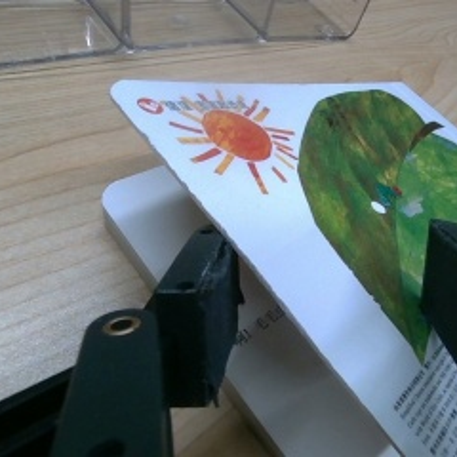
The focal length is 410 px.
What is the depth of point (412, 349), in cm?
9.0
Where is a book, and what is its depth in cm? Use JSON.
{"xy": [320, 168], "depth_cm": 12.8}
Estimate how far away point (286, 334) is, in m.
0.116
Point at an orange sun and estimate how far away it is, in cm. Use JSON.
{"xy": [248, 141], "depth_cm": 11.8}
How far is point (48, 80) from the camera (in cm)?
17.1
